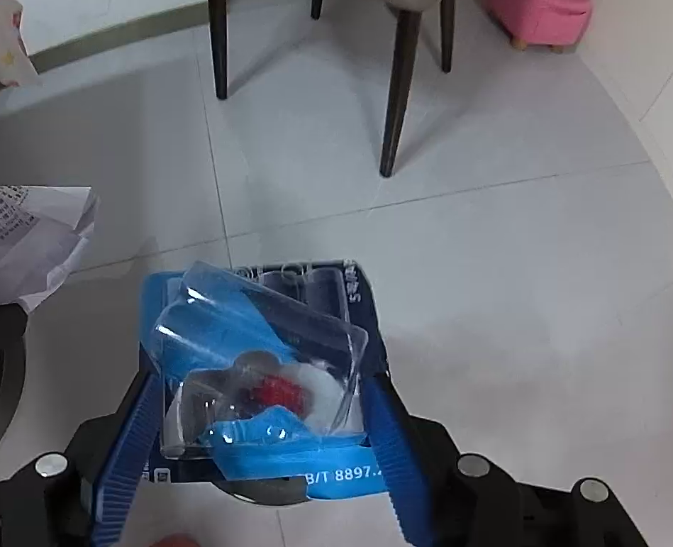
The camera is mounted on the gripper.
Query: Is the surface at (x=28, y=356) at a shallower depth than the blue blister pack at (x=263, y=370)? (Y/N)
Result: N
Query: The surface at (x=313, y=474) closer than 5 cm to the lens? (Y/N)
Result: N
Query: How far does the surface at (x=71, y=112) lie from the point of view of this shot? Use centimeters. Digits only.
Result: 93.2
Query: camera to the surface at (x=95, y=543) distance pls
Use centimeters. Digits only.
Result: 5.7
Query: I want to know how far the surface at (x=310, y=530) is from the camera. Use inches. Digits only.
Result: 24.5
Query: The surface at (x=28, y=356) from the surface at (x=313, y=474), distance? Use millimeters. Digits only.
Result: 829
